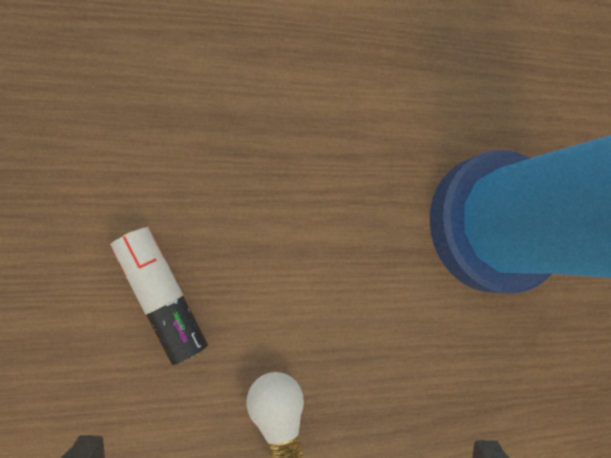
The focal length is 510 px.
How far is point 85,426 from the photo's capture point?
0.26m

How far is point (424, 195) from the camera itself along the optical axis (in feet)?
1.06

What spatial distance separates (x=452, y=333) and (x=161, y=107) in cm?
22.0

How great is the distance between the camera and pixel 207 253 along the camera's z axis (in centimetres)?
28.4

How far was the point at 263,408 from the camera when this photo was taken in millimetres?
257

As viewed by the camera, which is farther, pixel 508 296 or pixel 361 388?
pixel 508 296

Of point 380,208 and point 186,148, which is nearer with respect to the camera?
point 186,148

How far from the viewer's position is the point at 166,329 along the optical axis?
255mm

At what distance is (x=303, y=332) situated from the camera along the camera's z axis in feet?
0.96

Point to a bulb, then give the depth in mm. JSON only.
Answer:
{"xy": [277, 412], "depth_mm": 256}

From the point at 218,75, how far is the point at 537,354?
10.53 inches

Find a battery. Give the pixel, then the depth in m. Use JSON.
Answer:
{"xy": [159, 295], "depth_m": 0.255}

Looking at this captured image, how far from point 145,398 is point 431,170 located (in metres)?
0.22

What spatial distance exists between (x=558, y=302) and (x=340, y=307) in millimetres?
154

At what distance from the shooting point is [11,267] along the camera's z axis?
25.8 centimetres

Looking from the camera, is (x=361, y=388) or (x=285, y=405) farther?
(x=361, y=388)

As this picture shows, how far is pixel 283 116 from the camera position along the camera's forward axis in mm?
304

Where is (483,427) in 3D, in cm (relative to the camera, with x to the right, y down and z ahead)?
(11.1, 12.4, 31.7)

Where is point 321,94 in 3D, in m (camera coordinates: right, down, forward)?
(0.010, -0.082, 0.312)
